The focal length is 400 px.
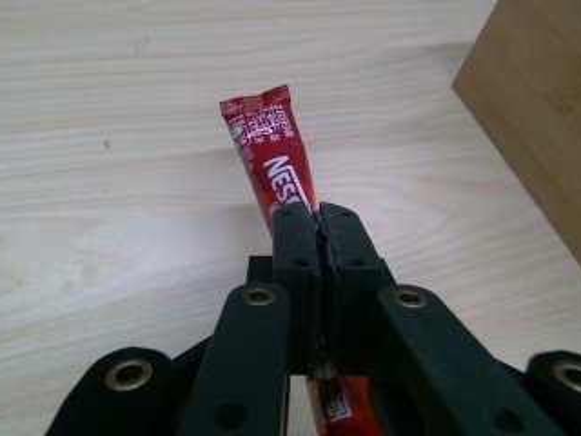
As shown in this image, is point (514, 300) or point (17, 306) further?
point (514, 300)

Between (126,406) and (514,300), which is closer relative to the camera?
(126,406)

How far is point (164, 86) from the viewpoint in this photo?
213mm

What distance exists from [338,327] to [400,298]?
1.5 cm

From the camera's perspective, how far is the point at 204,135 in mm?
196

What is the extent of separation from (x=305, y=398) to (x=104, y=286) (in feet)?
0.280

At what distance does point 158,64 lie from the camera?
222mm

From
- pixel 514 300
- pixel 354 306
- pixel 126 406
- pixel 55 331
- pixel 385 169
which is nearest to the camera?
pixel 126 406

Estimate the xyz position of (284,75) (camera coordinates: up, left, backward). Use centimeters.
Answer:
(8.3, 0.4, -22.8)

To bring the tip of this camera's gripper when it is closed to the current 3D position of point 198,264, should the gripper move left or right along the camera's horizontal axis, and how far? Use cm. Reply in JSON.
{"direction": "left", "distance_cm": 4.3}

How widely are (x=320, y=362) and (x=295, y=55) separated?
0.203 meters

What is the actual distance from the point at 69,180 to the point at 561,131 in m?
0.219

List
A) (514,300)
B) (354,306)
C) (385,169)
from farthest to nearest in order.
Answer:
(385,169)
(514,300)
(354,306)

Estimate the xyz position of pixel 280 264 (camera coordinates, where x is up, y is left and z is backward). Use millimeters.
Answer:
(-9, 2, -80)

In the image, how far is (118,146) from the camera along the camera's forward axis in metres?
0.186

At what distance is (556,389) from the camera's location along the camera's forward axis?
54 mm

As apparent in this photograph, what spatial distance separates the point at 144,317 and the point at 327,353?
0.086m

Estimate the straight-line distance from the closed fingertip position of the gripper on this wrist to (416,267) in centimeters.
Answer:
7.2

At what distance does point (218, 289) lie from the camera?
152 millimetres

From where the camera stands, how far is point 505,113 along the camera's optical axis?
0.666ft

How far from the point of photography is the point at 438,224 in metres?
0.181

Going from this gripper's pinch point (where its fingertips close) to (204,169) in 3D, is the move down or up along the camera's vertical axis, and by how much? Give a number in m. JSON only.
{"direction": "up", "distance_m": 0.030}

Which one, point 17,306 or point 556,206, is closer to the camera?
point 17,306

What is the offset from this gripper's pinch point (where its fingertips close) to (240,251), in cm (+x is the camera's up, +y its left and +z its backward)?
(-0.6, 2.7, -4.9)

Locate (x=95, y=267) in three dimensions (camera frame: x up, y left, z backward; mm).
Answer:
(-19, 76, -151)

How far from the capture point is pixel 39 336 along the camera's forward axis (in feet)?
0.443

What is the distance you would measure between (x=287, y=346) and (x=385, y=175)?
0.147m
